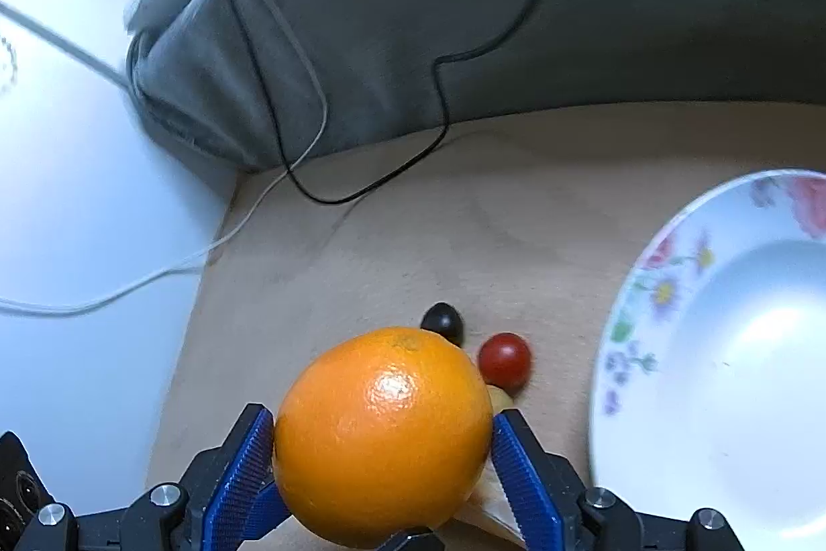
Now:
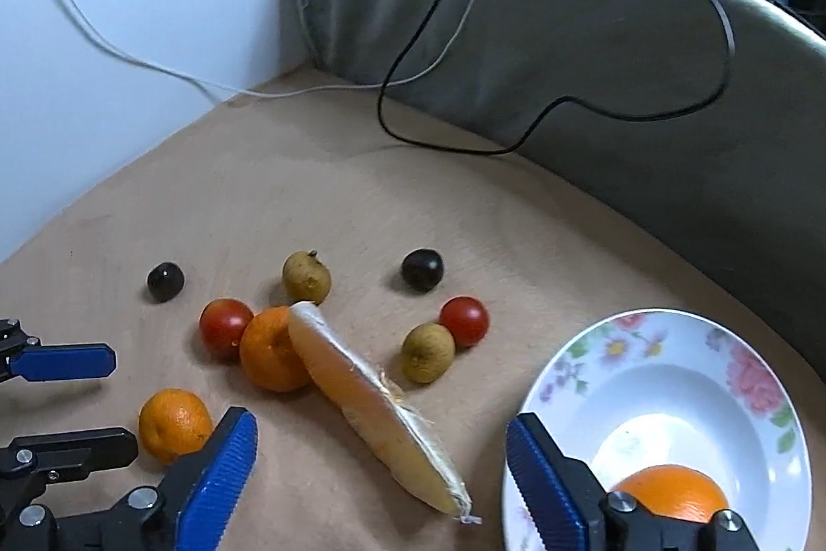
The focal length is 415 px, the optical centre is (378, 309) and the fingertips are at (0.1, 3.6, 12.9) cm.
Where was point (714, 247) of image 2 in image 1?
[698, 68]
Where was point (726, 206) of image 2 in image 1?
[676, 18]
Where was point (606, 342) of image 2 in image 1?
[648, 295]
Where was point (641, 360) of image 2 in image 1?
[698, 281]
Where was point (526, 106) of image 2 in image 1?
[424, 79]
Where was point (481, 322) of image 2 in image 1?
[520, 354]
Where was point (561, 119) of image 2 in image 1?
[457, 75]
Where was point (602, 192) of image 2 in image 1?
[555, 98]
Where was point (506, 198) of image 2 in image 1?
[475, 183]
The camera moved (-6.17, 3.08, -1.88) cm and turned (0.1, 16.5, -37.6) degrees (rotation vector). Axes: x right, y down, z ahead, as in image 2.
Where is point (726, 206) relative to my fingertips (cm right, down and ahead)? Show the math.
Match in image 1: (676, 18)
Lens distortion: large, but it has little effect on this depth
With the camera's turn undone = (676, 18) rotated by (-0.1, -16.5, 37.6) degrees = (617, 236)
Shift in x = 617 - 726 = -109 px
Pixels from centre = 617 - 378 = 239 px
Depth = (focal length · move right - pixels from centre · move ahead) / shift = (415 · (-6.17) - 239 · (-1.88)) / (-109) = (-2560.55 - (-449.32)) / (-109) = -2111.23 / (-109) = 19.4 cm
Right of the camera ≈ 23.0 cm
Down from the camera ≈ -6.8 cm
From the fingertips = (right, down, depth) - fingertips = (23.0, -6.8, 19.4) - (0.1, 3.6, 12.9) = (22.9, -10.4, 6.5) cm
Would closing now pinch that exact spot? no
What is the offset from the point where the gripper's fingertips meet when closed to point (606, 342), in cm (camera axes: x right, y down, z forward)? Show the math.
Match in image 1: (648, 295)
Lens distortion: large, but it has little effect on this depth
With the camera's turn undone = (648, 295) rotated by (-0.1, -16.5, 37.6) degrees = (468, 410)
Shift in x = 468 - 606 = -138 px
Pixels from centre = 468 - 378 = 90 px
Depth = (focal length · move right - pixels from centre · move ahead) / shift = (415 · (-6.17) - 90 · (-1.88)) / (-138) = (-2560.55 - (-169.2)) / (-138) = -2391.35 / (-138) = 17.3 cm
Right of the camera ≈ 10.7 cm
Down from the camera ≈ 1.6 cm
From the fingertips = (right, down, depth) - fingertips = (10.7, 1.6, 17.3) - (0.1, 3.6, 12.9) = (10.6, -2.0, 4.4) cm
Would closing now pinch that exact spot? no
